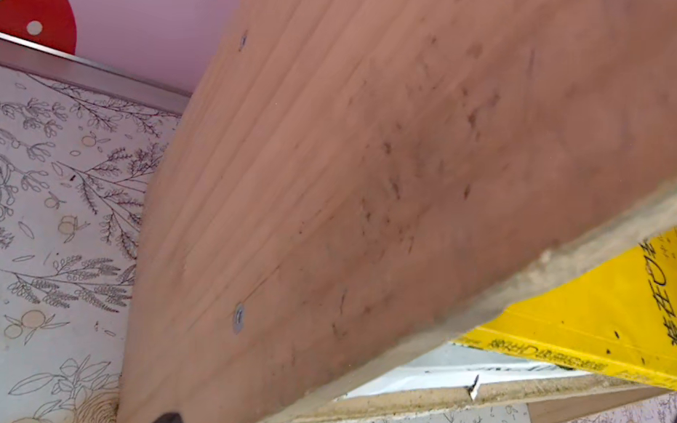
**What is the distance between the camera and the surface at (539, 37) (mm)? Use a full sentence.**
Seen from the camera, the surface at (539, 37) lies at a depth of 85 mm.

**Along the viewing direction, how far away is the surface at (504, 97) (mm)? Use a full sentence.**
In camera coordinates, the surface at (504, 97) has a depth of 93 mm.

**Would you say the surface at (611, 367) or the surface at (121, 152) is farther from the camera? Use a full sentence.**
Of the two, the surface at (611, 367) and the surface at (121, 152), the farther is the surface at (121, 152).

